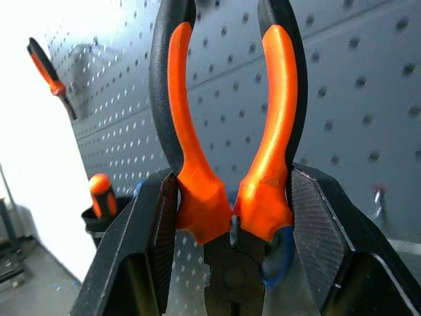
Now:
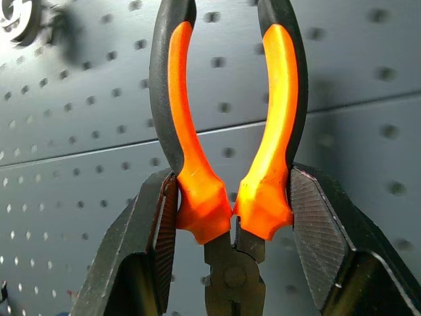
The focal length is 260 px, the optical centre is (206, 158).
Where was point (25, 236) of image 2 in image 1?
hidden
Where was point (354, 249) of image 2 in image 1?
on the gripper
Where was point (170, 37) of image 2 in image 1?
moved
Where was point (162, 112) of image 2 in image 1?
on the gripper
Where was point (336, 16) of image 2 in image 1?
out of view
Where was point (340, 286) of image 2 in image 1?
on the gripper
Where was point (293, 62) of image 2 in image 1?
moved
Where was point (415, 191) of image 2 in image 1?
out of view
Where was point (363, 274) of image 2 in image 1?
on the gripper
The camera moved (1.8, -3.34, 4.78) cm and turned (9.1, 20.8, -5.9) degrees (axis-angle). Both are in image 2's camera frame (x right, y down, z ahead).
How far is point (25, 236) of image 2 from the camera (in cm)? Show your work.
Same point in image 1: hidden, so can't triangulate
Depth ≈ 22.4 cm
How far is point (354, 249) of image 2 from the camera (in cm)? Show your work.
Same point in image 1: it moves with the camera, so can't triangulate
Depth ≈ 5.8 cm
